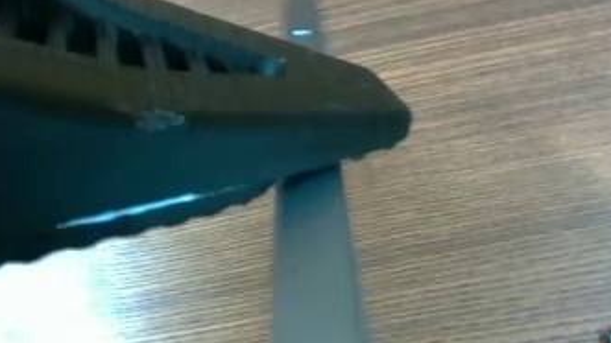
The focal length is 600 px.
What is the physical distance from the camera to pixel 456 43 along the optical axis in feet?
0.947

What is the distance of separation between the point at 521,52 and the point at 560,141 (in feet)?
0.150

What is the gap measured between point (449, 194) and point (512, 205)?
2.8 centimetres

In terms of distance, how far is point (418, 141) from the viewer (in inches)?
10.95

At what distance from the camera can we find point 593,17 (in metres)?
0.286

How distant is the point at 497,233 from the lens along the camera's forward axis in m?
0.264

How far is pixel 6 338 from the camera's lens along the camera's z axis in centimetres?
27.1

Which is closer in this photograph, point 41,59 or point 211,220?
point 41,59

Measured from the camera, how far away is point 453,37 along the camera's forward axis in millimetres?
290

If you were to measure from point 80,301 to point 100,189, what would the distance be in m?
0.246

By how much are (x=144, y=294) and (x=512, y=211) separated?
0.170 metres

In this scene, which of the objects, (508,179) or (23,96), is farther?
(508,179)

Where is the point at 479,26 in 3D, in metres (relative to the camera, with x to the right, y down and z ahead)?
(0.082, -0.069, 0.290)

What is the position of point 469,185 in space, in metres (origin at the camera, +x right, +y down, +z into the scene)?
(0.074, 0.007, 0.271)

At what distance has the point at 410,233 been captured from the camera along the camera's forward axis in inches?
10.53

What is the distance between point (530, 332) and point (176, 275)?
0.518ft

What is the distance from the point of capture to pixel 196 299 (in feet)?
0.880

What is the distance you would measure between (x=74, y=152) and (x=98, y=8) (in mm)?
27

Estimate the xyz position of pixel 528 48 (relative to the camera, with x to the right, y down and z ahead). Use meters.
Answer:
(0.105, -0.057, 0.285)

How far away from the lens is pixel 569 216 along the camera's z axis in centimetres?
26.3

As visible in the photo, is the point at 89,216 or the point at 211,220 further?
the point at 211,220
